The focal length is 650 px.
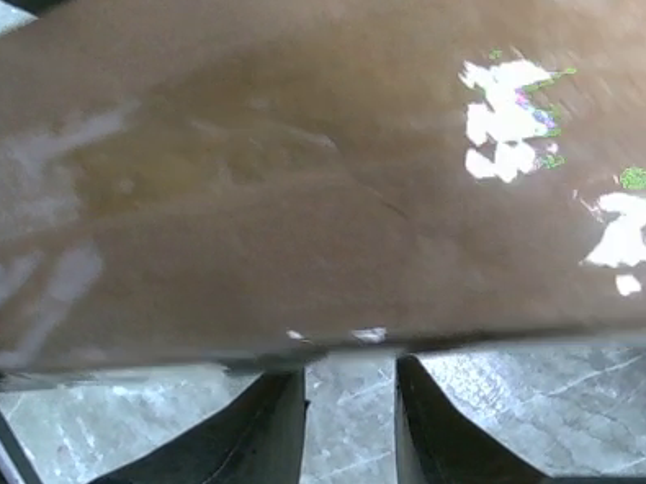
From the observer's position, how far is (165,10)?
0.102 m

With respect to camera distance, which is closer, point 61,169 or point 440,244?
point 440,244

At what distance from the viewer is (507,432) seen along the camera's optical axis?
247 mm

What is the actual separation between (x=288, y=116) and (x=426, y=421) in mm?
50

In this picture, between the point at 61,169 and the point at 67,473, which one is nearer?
the point at 61,169

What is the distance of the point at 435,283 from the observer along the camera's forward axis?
0.079m

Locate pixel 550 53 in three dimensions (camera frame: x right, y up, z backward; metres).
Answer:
(0.025, 0.021, -0.072)

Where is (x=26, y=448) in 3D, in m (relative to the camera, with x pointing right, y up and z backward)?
(-0.188, -0.132, -0.413)

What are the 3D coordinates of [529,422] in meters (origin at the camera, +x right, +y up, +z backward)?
(0.081, -0.071, -0.243)

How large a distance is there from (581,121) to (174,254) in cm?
6.1

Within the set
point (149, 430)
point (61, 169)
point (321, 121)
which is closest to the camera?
point (321, 121)

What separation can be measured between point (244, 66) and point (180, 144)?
0.61 inches

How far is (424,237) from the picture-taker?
0.079 meters

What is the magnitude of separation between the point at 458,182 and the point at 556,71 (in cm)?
1.6

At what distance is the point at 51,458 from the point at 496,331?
1.280 feet

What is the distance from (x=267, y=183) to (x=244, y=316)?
0.062ft

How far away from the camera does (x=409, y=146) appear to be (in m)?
0.080

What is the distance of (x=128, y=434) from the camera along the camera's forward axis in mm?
363

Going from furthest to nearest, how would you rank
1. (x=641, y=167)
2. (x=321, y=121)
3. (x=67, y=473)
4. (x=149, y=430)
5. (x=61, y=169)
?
(x=67, y=473) → (x=149, y=430) → (x=61, y=169) → (x=321, y=121) → (x=641, y=167)

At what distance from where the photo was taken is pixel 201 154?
9.8 centimetres

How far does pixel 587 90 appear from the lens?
0.227 feet

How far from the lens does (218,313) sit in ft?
0.311

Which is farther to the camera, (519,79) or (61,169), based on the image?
(61,169)
